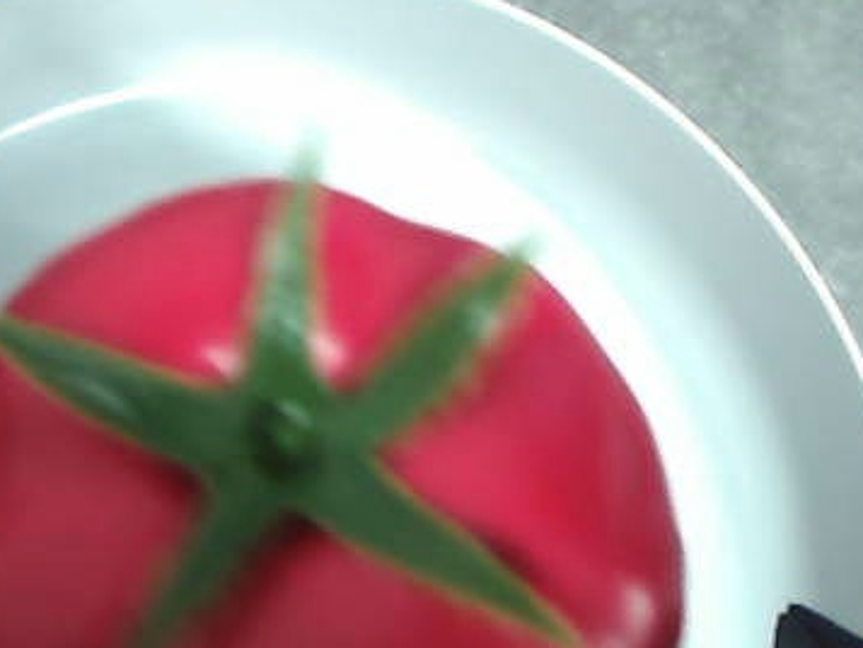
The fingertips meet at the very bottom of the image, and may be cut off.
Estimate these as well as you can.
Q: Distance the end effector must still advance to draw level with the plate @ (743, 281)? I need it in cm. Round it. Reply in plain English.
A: Along the gripper's pointing direction, the plate @ (743, 281) lies ahead of the fingertips by 7 cm.
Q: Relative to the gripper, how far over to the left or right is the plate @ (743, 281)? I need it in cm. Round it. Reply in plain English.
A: Laterally, the plate @ (743, 281) lies away from the gripper tips by 6 cm to the right.
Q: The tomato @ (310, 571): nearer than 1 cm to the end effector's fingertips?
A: no
